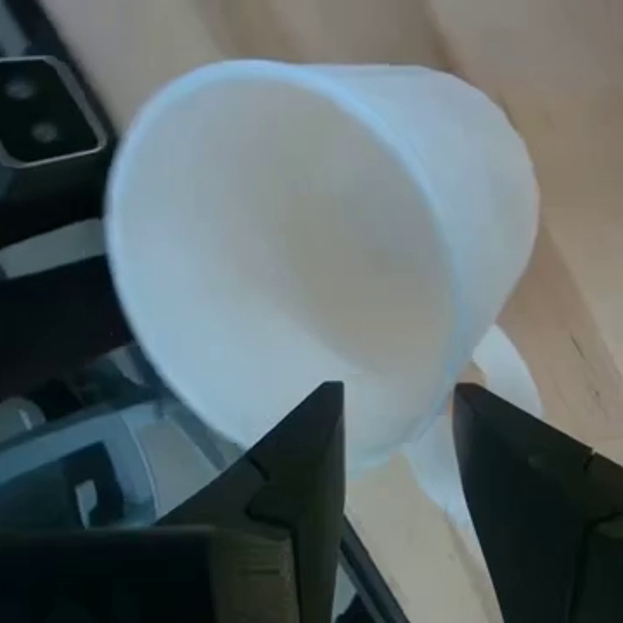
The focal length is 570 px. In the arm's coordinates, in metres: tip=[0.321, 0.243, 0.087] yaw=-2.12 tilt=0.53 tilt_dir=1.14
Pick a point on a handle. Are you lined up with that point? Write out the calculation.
Handle: at (511, 367)
Where the gripper would land: (536, 270)
Gap right in the picture ≈ -0.001 m
Gap up in the picture ≈ -0.029 m
Picture right, in the arm's axes = (cos(yaw), sin(yaw)) = (cos(-2.12), sin(-2.12)) = (-0.522, -0.853)
Picture up, in the arm's axes = (-sin(yaw), cos(yaw)) = (0.853, -0.522)
Move = gap right × picture right + gap up × picture up = -0.001 × (-0.522, -0.853) + (-0.029) × (0.853, -0.522) = (-0.024, 0.016) m
New position = tip + move = (0.321, 0.243) + (-0.024, 0.016) = (0.297, 0.259) m
Distance to move = √((-0.024)² + 0.016²) = 0.029 m
Lined up (within 0.02 m)? 0.029 ≥ 0.02, so no
